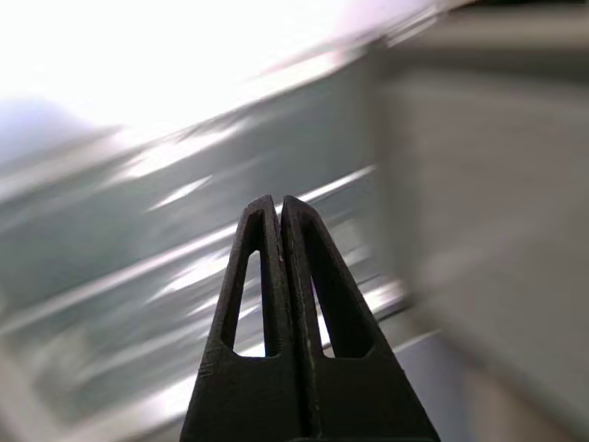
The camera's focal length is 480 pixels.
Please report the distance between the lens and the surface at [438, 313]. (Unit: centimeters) Around 60.6 cm
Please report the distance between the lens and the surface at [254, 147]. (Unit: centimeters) Around 53.0 cm
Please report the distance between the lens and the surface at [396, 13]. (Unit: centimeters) Around 45.0 cm
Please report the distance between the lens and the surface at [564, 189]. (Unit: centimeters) Around 38.5 cm
